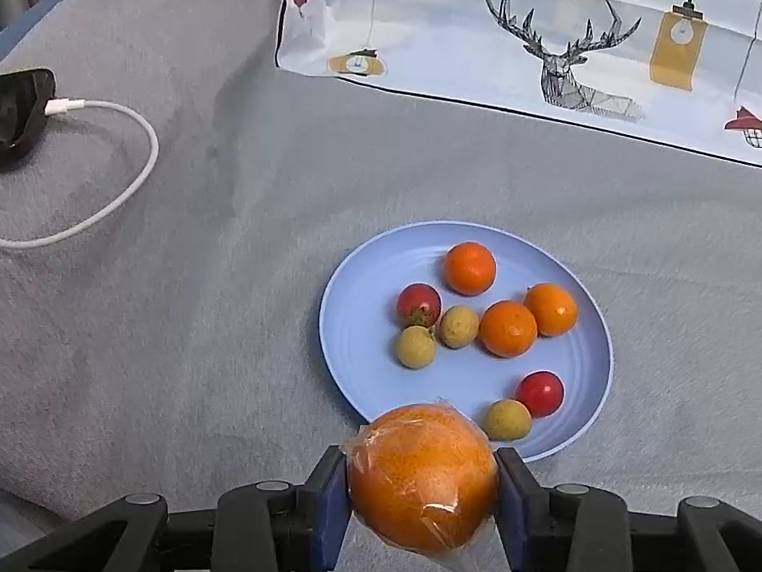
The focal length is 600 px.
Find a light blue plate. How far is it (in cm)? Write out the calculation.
Pixel: (355, 318)
Opposite edges: (322, 298), (612, 369)
Span in pixels = sqrt((612 - 322)^2 + (369 - 298)^2) = 299 px
Actual span ≈ 20.0 cm
Depth = focal length * actual span / span in pixels = 600 * 20.0 / 299 = 40.1 cm
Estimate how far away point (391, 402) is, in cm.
37.0
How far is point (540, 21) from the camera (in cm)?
65.3
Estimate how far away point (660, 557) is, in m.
0.091
